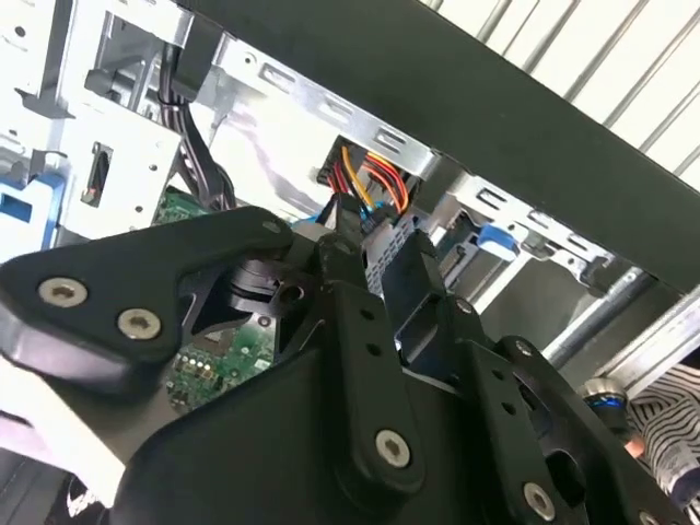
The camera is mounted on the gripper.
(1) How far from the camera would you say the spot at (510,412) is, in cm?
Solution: 8.5 cm
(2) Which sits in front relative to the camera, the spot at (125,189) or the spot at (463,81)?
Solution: the spot at (463,81)
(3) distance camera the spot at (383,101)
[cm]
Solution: 14.4 cm
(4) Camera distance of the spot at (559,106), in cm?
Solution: 14.6 cm
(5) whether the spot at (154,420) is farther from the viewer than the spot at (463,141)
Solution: no
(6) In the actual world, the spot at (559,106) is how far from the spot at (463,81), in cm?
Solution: 3.5 cm
